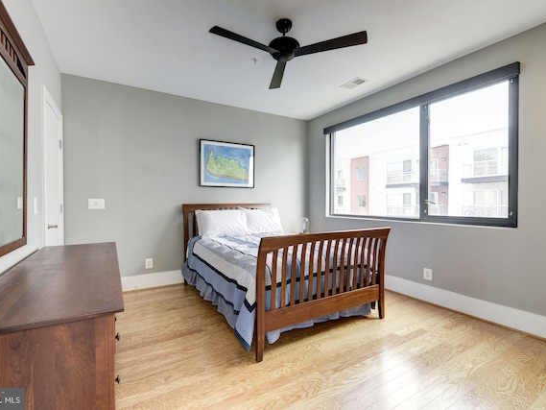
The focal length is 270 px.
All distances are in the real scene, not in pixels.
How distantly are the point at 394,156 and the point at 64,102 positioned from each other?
12.9ft

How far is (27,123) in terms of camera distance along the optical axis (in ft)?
5.20

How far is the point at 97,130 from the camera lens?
9.96 feet

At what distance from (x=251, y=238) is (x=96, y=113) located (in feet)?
7.64

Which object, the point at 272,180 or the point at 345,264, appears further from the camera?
the point at 272,180

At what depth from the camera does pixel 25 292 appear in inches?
37.5

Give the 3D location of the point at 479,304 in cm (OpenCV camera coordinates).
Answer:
(194, 94, 257)

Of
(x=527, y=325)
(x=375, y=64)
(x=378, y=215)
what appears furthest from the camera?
(x=378, y=215)

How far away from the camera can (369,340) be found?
2.15 m

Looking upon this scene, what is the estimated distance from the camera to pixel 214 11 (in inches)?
77.0

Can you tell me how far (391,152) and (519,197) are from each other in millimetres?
1437

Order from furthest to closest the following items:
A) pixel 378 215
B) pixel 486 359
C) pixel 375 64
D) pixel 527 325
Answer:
1. pixel 378 215
2. pixel 375 64
3. pixel 527 325
4. pixel 486 359

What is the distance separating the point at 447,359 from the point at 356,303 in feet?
2.30

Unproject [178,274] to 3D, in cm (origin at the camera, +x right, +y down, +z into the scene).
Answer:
(-128, 93, 353)

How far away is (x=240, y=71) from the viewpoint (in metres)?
2.87

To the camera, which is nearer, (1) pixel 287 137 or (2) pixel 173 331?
(2) pixel 173 331

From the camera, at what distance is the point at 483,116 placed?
2645 millimetres

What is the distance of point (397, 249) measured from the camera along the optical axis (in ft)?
10.8

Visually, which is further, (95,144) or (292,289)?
(95,144)

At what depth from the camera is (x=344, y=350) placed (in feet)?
6.53

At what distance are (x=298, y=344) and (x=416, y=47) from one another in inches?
111

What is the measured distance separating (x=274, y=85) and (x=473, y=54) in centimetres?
194

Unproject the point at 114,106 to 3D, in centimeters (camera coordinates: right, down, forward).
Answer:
(-190, -118, 313)
